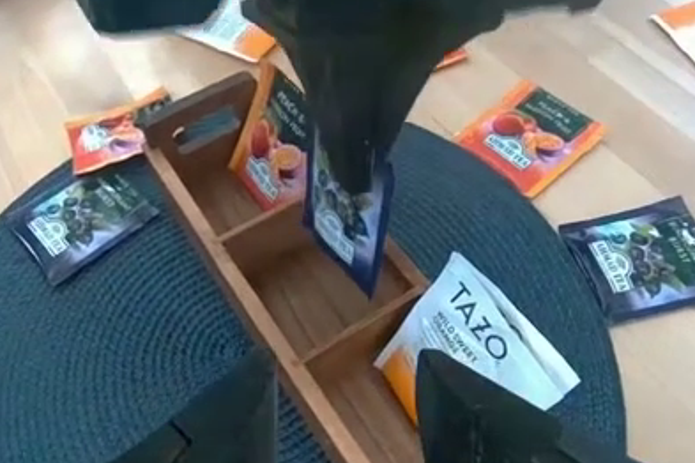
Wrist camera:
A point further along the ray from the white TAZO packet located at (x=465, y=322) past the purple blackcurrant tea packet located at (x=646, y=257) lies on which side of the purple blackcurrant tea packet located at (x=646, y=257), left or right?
right

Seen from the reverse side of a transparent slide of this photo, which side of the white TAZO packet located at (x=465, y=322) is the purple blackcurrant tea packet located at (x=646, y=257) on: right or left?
left

